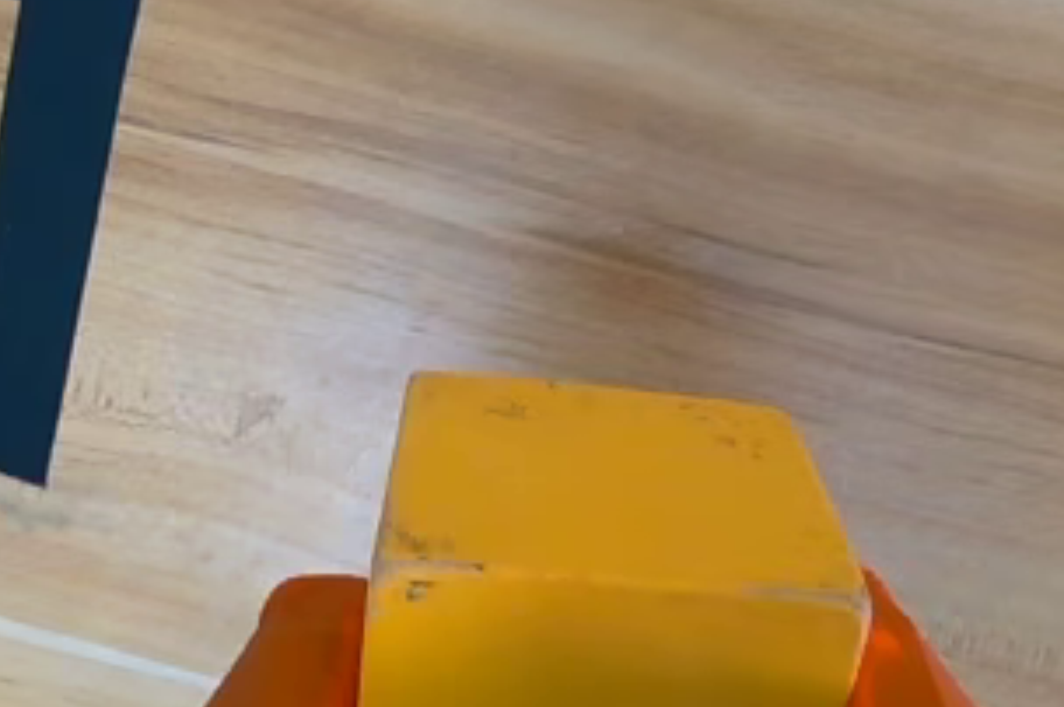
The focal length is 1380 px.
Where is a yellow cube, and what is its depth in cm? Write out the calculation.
Pixel: (617, 628)
Edge pixels: (364, 641), (844, 696)
Apparent span = sqrt((844 - 364)^2 + (696 - 641)^2) = 483 px
Real span: about 4.3 cm
Distance = focal length * real span / apparent span = 1380 * 4.3 / 483 = 12.3 cm
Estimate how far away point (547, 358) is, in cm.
23.9
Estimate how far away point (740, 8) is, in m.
0.222
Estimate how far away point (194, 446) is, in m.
0.248
